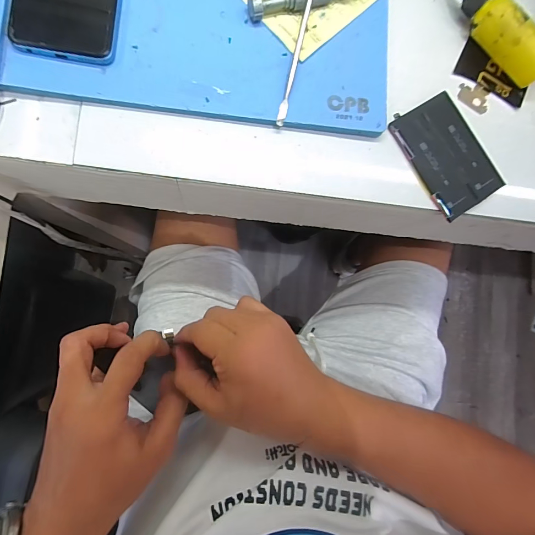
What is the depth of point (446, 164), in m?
0.300
